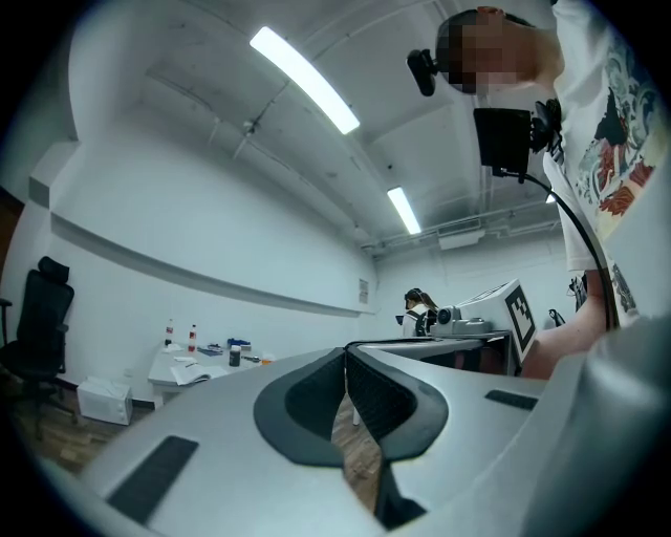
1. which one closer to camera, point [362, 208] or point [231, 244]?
That's point [231, 244].
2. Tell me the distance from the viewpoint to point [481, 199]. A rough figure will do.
Its depth is about 8 ft.
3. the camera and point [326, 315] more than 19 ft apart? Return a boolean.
False
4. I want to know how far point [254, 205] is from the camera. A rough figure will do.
Around 6 ft.
